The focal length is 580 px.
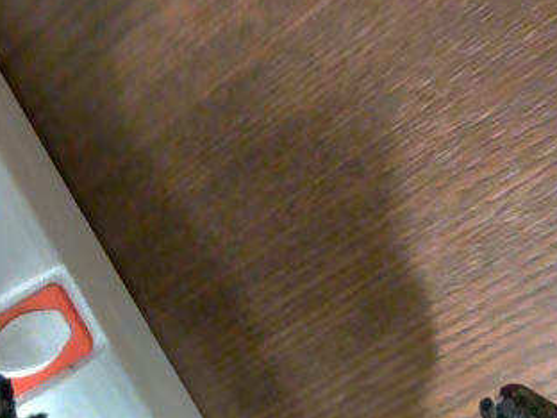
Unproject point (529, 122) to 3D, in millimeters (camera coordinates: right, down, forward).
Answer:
(49, -17, 113)

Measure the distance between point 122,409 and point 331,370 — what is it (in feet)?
0.14

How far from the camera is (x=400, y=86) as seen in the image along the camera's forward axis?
0.387 feet

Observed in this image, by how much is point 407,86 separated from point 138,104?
60 mm

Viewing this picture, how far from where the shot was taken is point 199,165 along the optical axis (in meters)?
0.13

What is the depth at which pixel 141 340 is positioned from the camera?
12.3cm

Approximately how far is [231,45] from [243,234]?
0.136 feet

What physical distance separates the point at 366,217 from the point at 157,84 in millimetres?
55

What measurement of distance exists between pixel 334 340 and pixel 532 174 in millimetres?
52

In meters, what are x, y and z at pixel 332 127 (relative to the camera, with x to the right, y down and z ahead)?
(0.011, -0.017, 0.121)

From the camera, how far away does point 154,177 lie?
131 mm

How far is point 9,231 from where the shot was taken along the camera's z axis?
0.11 meters

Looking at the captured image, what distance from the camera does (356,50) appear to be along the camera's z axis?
0.392 feet

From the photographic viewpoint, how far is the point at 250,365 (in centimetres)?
12.8

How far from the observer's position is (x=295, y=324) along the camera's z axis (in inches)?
4.92

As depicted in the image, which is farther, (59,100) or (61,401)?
(59,100)

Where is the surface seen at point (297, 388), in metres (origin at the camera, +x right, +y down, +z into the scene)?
(0.004, 0.039, 0.126)

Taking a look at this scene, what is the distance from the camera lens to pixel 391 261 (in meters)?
0.12
